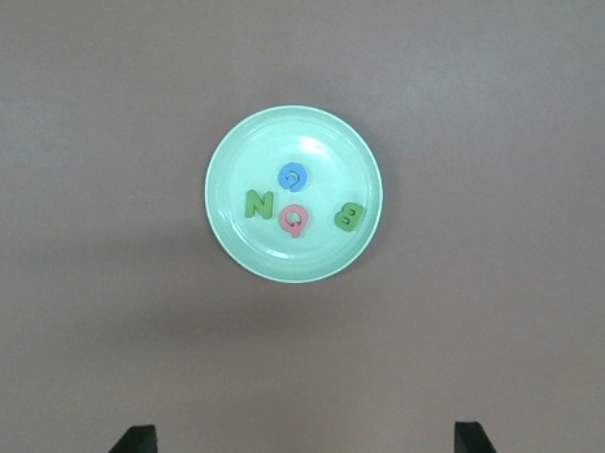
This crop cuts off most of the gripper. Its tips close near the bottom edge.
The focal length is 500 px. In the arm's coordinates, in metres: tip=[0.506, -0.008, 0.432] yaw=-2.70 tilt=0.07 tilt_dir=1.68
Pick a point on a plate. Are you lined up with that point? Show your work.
Plate: pixel (294, 182)
Spot straight below the gripper: (335, 232)
Error right in the picture ≈ -0.046 m
Error up in the picture ≈ 0.058 m
Picture right, in the arm's axes = (cos(yaw), sin(yaw)) = (cos(-2.70), sin(-2.70)) = (-0.904, -0.427)
Picture up, in the arm's axes = (-sin(yaw), cos(yaw)) = (0.427, -0.904)
Move = error right × picture right + error up × picture up = -0.046 × (-0.904, -0.427) + 0.058 × (0.427, -0.904) = (0.066, -0.033) m
Goal = tip + move = (0.506, -0.008) + (0.066, -0.033) = (0.572, -0.041) m
Length of the move = √(0.066² + (-0.033)²) = 0.074 m
Lined up (within 0.02 m)? 0.074 ≥ 0.02, so no
